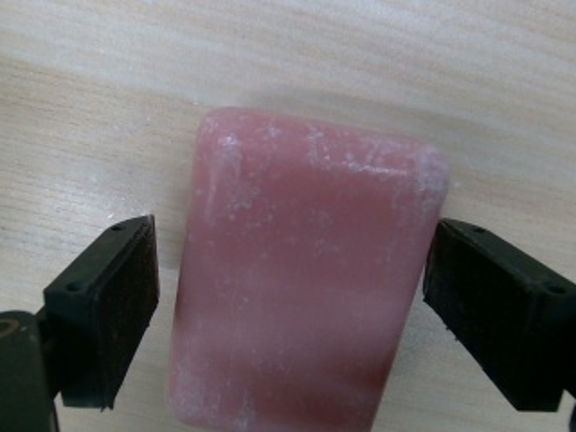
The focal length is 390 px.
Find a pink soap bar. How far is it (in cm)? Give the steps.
Position in the image: (319, 193)
Endpoints: (183, 262), (413, 295)
Size in the image = sqrt((413 - 183)^2 + (295 - 262)^2) = 232 px
Physical size: about 4.9 cm
Depth = focal length * physical size / size in the image = 390 * 4.9 / 232 = 8.2 cm
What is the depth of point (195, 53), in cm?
9.9
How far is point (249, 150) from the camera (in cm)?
7.2
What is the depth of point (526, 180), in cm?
10.4
